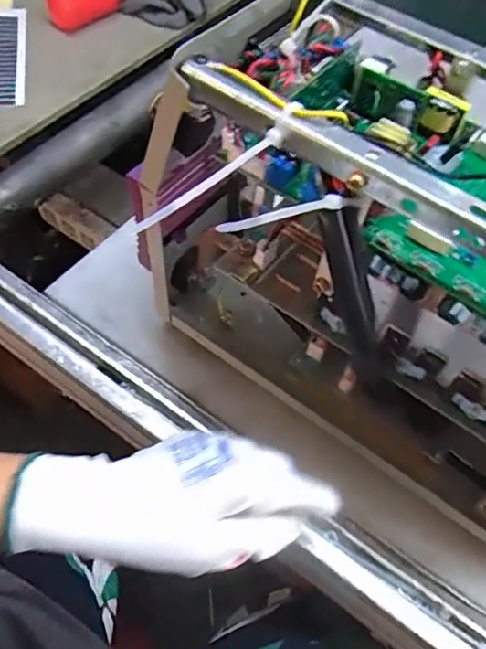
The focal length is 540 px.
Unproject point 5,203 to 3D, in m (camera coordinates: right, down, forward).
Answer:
(-0.248, -0.126, 0.561)

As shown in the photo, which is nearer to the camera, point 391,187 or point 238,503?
point 391,187

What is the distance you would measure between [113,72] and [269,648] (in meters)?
0.643

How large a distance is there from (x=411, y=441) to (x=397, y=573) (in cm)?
9.4

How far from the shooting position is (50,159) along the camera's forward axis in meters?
0.587

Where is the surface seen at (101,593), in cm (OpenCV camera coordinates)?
(-15.0, 28.6, 56.4)

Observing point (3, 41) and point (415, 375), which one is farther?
point (3, 41)

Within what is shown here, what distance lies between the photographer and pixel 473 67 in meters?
0.304

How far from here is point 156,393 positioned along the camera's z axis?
0.432m

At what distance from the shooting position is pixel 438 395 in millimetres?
329

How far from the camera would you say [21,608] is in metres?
0.433

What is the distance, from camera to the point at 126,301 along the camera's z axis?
481mm

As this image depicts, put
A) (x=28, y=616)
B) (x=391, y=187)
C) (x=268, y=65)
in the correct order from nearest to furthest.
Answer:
(x=391, y=187), (x=268, y=65), (x=28, y=616)

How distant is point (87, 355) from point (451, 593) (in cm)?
32.7

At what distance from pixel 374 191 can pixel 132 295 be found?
0.284 metres

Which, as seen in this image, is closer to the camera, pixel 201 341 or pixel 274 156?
pixel 274 156

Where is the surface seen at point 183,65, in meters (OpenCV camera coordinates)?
(-0.030, -0.130, 0.271)

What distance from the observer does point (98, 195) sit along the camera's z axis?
86.7 cm

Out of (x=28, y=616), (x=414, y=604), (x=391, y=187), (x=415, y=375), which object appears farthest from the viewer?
(x=28, y=616)

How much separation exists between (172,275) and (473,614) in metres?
0.333

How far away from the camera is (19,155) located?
59.1 centimetres

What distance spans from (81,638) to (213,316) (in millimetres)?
284

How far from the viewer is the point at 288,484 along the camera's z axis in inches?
12.29
